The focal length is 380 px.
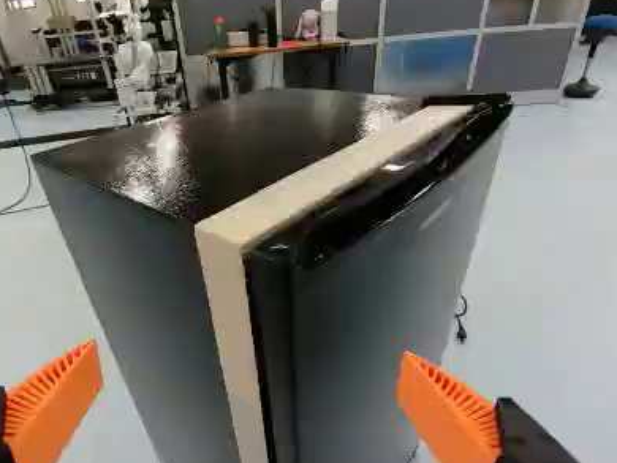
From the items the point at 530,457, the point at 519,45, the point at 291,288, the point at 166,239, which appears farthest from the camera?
the point at 519,45

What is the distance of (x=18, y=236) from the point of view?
76.21 inches

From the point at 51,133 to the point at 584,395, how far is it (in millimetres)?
5091

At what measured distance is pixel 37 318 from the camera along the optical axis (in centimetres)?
132.4

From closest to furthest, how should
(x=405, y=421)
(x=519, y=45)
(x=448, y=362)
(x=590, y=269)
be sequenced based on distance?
(x=405, y=421)
(x=448, y=362)
(x=590, y=269)
(x=519, y=45)

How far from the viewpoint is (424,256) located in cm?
43.6

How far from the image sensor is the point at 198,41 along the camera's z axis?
10.203 feet

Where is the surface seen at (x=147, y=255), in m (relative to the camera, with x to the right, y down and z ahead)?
(-0.151, 0.022, 0.337)

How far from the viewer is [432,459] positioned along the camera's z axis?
0.915 meters

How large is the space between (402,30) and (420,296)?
3634mm

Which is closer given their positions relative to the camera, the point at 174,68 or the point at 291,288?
the point at 291,288

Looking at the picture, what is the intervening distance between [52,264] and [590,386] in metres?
2.119

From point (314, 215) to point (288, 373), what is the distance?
121 millimetres

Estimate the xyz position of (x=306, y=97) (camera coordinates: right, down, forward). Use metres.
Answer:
(-0.008, -0.218, 0.654)

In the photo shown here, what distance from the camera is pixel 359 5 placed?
3415mm

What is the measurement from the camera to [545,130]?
3.340 metres

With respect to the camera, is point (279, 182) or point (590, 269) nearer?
point (279, 182)

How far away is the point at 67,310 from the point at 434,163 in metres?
1.507

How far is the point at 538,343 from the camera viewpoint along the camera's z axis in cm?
128.4

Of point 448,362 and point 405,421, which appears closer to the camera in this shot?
point 405,421

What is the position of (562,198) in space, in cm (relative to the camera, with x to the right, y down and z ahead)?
(134.2, -16.3, 225.2)

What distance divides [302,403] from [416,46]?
12.752 feet

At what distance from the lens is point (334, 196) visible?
0.986 ft
